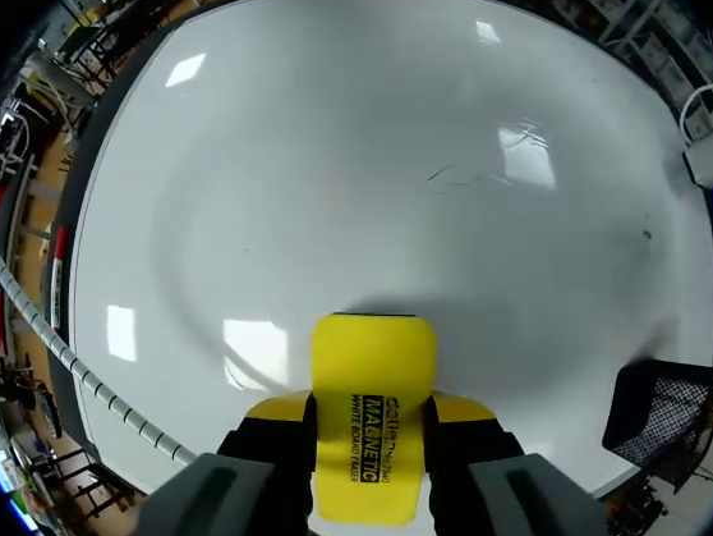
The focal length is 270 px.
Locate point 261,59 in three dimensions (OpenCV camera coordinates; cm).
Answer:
(-8.7, -18.4, 17.4)

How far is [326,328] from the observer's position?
3.88 inches

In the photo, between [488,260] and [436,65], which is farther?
[436,65]

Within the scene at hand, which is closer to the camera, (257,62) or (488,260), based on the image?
(488,260)

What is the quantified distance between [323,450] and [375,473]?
0.02 metres

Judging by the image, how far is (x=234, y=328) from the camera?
0.14m

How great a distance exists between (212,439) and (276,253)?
13.0 centimetres

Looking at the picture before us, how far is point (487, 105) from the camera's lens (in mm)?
155

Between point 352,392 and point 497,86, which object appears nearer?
point 352,392

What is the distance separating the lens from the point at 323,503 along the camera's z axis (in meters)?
0.08

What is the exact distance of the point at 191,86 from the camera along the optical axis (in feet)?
0.58

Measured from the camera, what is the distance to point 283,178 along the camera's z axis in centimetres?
15.3

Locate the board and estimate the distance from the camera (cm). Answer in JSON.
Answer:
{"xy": [340, 157], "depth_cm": 15.3}

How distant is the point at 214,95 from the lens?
6.72 inches

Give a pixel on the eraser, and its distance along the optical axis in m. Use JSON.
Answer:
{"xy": [372, 363], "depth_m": 0.094}

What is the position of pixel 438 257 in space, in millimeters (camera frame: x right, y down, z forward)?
(45, -6, 141)

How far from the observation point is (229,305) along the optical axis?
144mm

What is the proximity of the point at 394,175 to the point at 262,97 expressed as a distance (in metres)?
0.12

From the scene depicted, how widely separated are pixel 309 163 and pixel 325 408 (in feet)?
0.44
